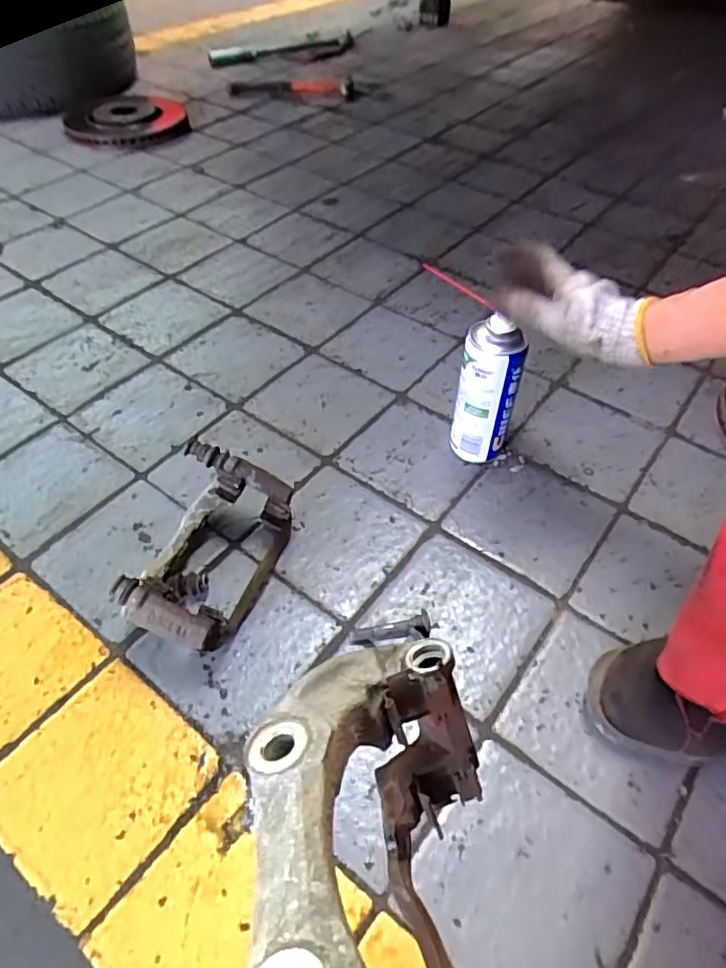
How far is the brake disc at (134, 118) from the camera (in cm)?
133.8
